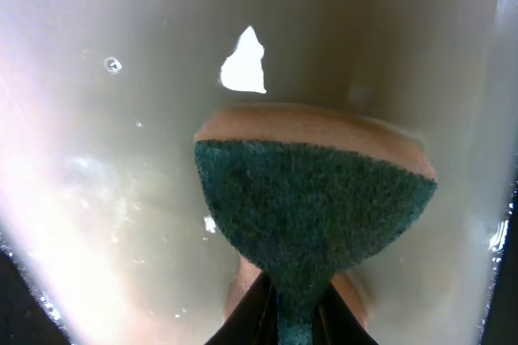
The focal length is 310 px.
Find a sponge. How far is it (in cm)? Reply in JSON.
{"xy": [318, 182], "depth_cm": 6.7}
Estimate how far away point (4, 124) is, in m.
0.091
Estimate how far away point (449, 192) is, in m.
0.096
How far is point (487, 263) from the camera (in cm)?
10.6
